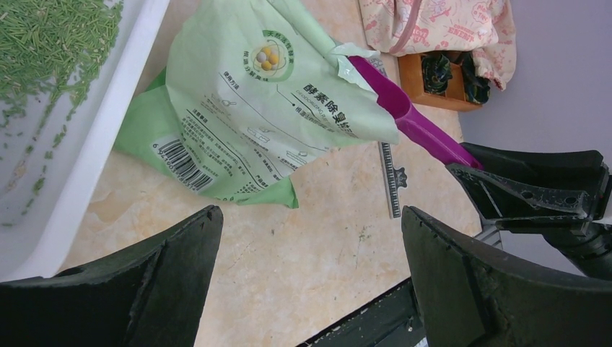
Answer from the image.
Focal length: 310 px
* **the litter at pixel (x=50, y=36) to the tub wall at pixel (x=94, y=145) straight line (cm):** 19.7
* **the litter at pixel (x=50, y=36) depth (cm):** 30.9
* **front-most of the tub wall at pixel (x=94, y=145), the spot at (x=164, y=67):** tub wall at pixel (x=94, y=145)
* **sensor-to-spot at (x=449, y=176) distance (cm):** 73.6
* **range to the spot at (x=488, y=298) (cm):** 7.6
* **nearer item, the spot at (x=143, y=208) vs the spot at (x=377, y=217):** spot at (x=143, y=208)
